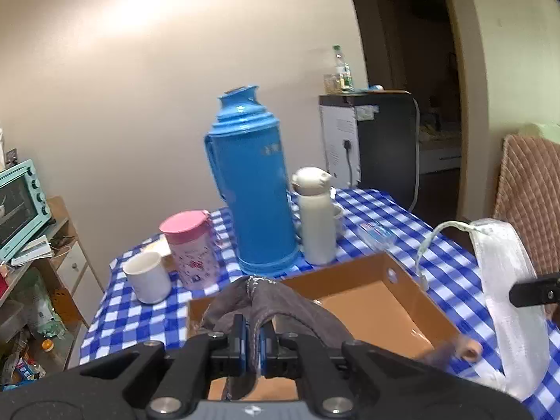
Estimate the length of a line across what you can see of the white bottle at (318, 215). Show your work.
True size ≈ 6.3 cm
Endpoints: (300, 217), (333, 214)
Size in pixels = √((333 - 300)² + (217 - 214)²) = 33 px
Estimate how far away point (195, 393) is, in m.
0.07
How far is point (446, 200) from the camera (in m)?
2.32
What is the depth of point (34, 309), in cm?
89.6
